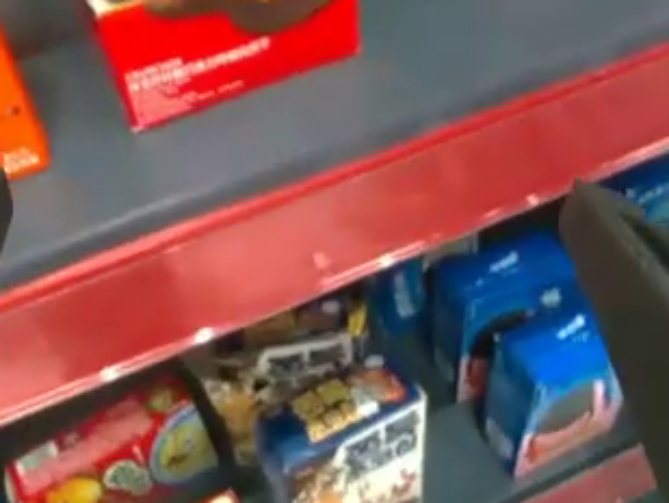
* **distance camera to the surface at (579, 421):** 55 centimetres
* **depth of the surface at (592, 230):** 12 centimetres
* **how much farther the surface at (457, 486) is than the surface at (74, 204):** 34 centimetres
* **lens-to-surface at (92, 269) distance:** 21 centimetres
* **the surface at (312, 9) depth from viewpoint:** 26 centimetres
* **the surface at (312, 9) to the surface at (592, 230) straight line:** 17 centimetres
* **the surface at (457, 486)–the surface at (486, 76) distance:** 39 centimetres
